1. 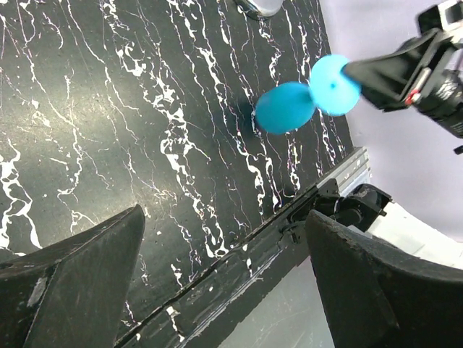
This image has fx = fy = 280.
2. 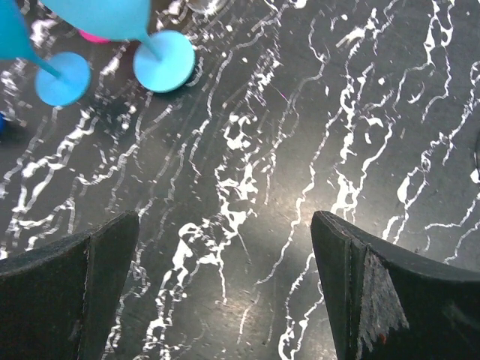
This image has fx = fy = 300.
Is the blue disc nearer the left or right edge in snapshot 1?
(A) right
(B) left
A
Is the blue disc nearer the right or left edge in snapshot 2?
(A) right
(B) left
B
